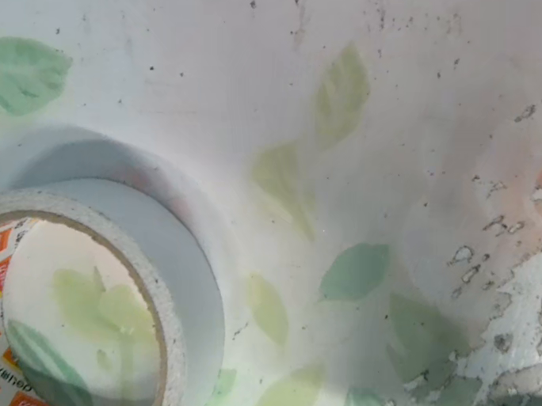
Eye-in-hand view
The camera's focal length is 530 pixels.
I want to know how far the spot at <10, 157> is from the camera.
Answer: From where the picture was taken, the spot at <10, 157> is about 22 centimetres away.
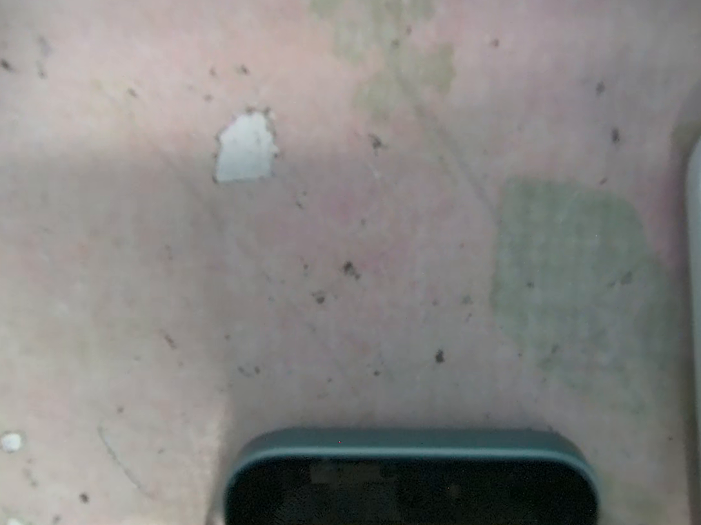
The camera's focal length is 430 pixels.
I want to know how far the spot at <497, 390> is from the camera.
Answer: From where the picture was taken, the spot at <497, 390> is about 8 centimetres away.
